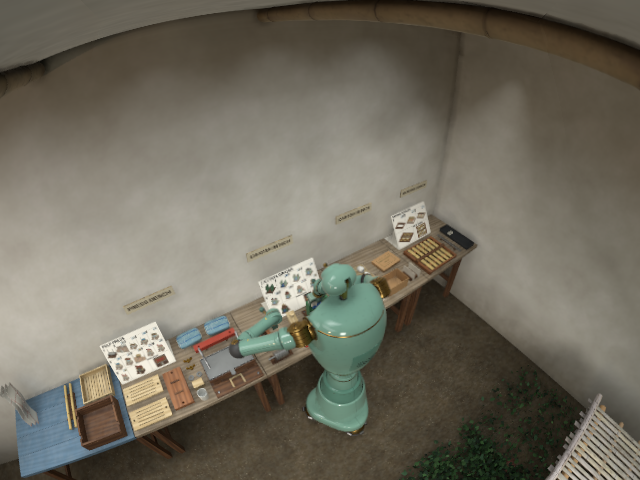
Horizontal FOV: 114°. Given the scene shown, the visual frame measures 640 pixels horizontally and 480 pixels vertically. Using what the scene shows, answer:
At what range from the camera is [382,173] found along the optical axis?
2349mm

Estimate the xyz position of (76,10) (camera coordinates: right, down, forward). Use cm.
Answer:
(-29.1, -27.4, 23.6)

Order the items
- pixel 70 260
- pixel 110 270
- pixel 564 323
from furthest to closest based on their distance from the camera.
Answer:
pixel 564 323
pixel 110 270
pixel 70 260

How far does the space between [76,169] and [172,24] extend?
767 mm

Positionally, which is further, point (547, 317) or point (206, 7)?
point (547, 317)

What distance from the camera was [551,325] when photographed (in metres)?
2.24

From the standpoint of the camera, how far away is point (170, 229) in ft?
5.28

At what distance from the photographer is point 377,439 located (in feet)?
6.96

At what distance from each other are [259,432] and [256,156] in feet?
6.62

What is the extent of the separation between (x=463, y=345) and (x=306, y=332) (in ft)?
6.74

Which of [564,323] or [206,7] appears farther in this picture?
[564,323]

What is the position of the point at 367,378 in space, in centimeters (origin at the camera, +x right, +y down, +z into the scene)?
(40.4, 117.7, 255.2)

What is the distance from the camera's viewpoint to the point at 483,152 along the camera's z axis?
232.9cm

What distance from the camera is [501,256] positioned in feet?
8.32

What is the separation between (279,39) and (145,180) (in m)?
0.95

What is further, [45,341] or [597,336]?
[597,336]

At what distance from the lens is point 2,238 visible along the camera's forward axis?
101.9cm

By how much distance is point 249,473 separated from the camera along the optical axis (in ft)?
6.26

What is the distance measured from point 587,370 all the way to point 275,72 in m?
3.27

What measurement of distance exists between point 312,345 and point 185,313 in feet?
3.18

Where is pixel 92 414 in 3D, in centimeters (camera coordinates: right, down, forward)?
(-143.3, 110.0, 146.9)

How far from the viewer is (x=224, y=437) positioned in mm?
2127

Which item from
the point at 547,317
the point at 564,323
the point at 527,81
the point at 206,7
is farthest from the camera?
the point at 547,317
